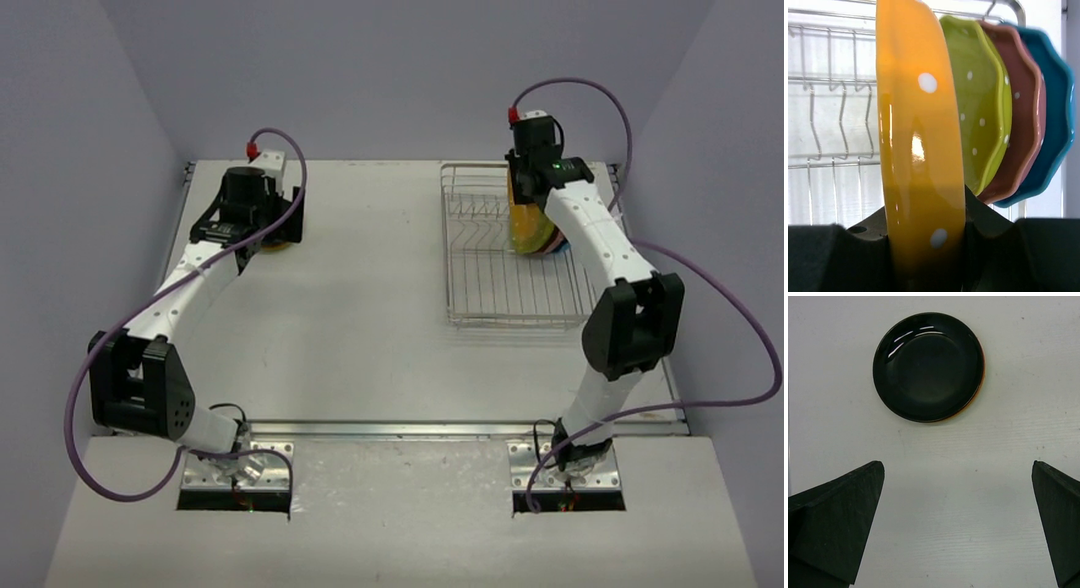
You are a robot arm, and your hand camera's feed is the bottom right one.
[request] How far left/right must the TCP travel to sit in line with the orange plate near (980, 377) (centimetres)?
[reply] right: 2.4 centimetres
[request] How far left/right must the TCP travel to sit in line with the black plate near (928, 366) (centimetres)?
[reply] left: 4.6 centimetres
[request] How far away along the pointing direction is the orange plate near (980, 377) from the gripper fingertips (centimetres)?
[reply] 18.1 centimetres
[request] Along the tool's pointing axis, how far past the tip is the black plate near (928, 366) (centimetres)?
[reply] 20.8 centimetres
